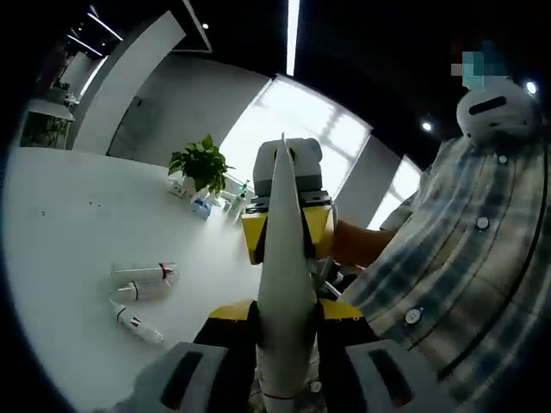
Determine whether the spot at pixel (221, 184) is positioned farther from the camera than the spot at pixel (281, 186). yes
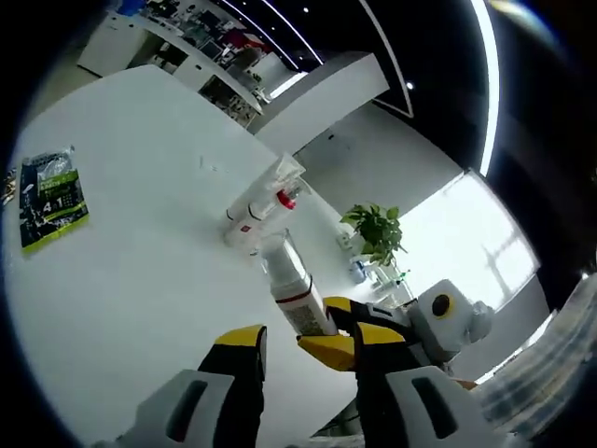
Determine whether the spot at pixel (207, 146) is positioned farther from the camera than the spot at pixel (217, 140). no
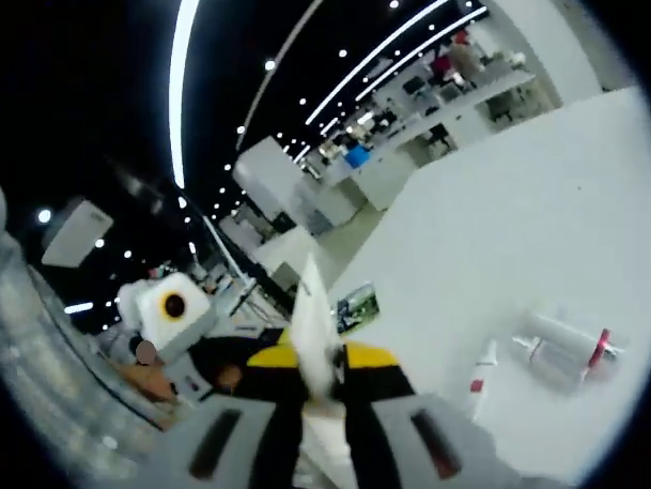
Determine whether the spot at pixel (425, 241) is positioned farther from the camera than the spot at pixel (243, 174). no
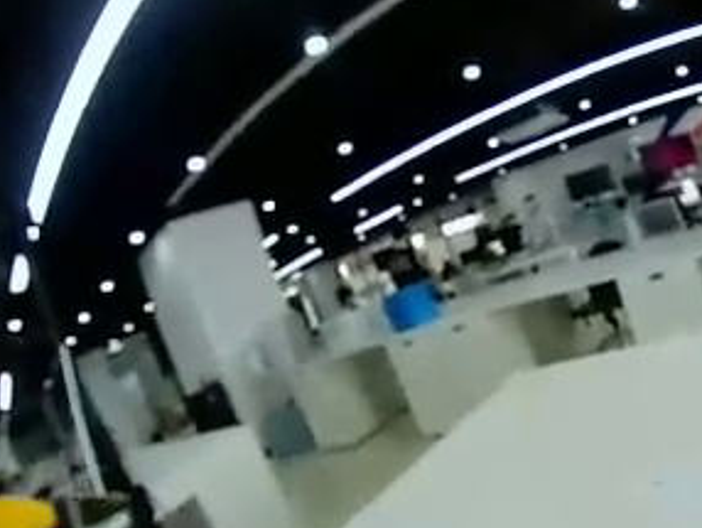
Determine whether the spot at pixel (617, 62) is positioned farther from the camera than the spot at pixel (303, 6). yes
